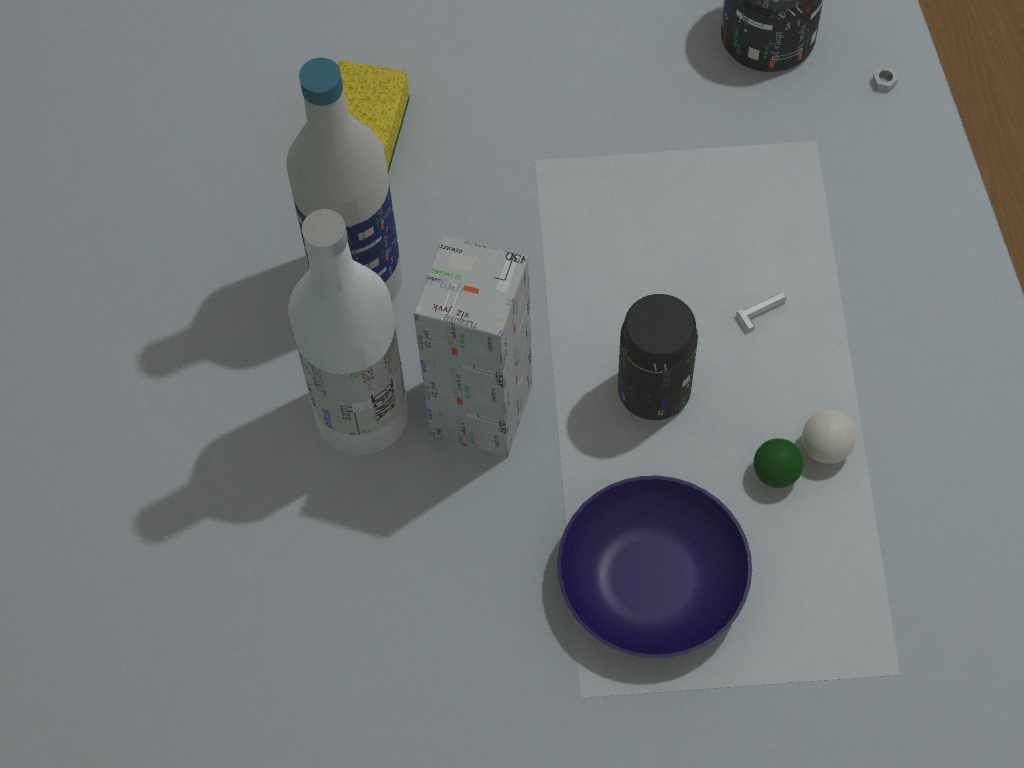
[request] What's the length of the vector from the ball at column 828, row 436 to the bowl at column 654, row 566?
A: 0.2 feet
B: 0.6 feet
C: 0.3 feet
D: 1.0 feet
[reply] B
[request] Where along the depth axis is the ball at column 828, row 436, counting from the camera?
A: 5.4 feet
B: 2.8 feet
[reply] A
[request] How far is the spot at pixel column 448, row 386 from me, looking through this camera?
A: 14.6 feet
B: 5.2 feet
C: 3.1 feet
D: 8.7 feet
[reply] B
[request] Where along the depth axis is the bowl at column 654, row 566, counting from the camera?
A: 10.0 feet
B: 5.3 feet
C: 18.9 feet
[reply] B
